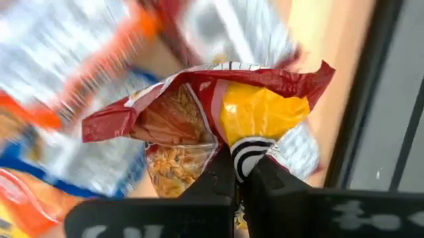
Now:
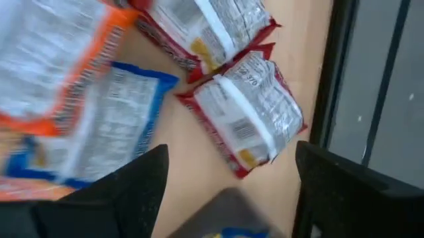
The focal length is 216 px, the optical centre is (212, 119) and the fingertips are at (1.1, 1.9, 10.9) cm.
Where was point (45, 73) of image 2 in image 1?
[61, 62]
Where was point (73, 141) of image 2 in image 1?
[70, 140]
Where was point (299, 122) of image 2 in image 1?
[315, 161]
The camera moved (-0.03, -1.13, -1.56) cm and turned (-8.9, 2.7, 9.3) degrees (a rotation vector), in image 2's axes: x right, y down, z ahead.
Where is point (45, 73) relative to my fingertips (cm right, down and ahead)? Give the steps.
In image 1: (61, 62)
Lens distortion: small
With the camera's turn undone = (61, 62) rotated by (8.9, -2.7, -9.3) degrees = (27, 50)
Shift in y = 50 - 73 = -23 px
Pixels from centre = 50 - 119 = -69 px
Depth = (focal length · move down - pixels from centre · move ahead) / shift = (216 · (-1.13) - (-69) · (-1.56)) / (-23) = (-244.08 - 107.64) / (-23) = -351.72 / (-23) = 15.3 cm
Right of the camera ≈ -12.0 cm
Down from the camera ≈ -3.4 cm
Offset = (right, down, depth) - fingertips = (-12.0, -3.4, 15.3) - (1.1, 1.9, 10.9) = (-13.1, -5.3, 4.4) cm
Between the fingers? no
